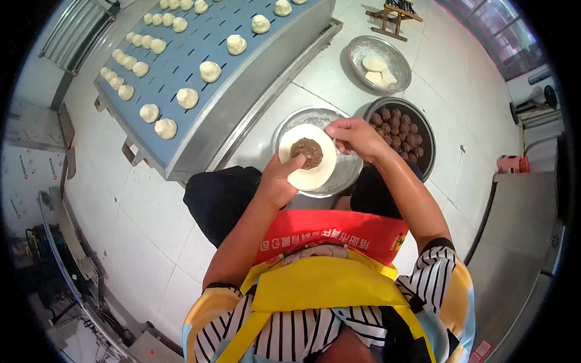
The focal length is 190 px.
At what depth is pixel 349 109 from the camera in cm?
85.5

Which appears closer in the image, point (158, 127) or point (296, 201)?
point (158, 127)

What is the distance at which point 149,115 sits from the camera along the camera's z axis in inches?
18.60

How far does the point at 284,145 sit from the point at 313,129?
2.51 inches

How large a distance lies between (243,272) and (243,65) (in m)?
0.550

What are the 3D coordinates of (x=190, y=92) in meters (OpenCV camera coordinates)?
(-0.304, -0.271, 0.461)

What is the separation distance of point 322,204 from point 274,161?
505 millimetres

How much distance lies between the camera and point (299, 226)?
0.514m

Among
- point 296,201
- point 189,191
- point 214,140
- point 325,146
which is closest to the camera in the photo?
point 325,146

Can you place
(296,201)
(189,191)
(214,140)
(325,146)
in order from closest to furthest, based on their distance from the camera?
(325,146) < (189,191) < (214,140) < (296,201)

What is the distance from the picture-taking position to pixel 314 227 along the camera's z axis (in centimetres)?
51.2

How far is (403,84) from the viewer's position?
2.676 feet

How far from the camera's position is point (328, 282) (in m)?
0.242

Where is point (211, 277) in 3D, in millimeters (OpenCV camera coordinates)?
(-158, 195, 316)

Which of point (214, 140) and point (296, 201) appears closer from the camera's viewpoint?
point (214, 140)

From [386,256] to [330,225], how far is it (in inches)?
7.62

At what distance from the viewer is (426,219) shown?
283mm

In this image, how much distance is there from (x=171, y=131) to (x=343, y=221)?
58.2 centimetres

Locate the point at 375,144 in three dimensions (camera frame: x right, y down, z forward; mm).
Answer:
(156, -67, 310)

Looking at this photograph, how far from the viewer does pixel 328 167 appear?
0.336m

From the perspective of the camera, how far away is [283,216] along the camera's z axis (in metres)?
0.515

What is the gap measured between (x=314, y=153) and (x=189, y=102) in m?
0.438
